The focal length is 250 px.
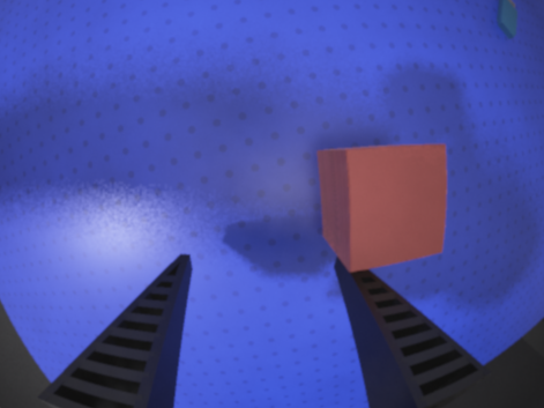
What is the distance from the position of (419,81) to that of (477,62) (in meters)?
0.063

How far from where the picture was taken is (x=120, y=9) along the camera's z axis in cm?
9.9

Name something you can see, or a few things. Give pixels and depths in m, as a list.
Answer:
- block (384, 202): 0.084 m

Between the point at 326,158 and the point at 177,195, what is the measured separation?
0.075 m

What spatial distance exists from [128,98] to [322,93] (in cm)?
10.1

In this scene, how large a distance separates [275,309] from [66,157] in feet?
0.508

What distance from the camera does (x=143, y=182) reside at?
12.1 centimetres

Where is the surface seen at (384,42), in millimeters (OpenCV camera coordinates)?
(65, -88, 112)

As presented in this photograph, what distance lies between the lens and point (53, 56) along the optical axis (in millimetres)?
100

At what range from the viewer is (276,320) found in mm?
140

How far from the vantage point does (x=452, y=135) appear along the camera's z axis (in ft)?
0.407

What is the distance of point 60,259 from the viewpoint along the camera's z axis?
0.127 m

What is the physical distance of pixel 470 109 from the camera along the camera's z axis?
12.1cm

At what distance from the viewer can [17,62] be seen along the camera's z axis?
9.6 cm

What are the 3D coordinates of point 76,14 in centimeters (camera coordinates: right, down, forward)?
(-12.1, -12.4, 9.6)
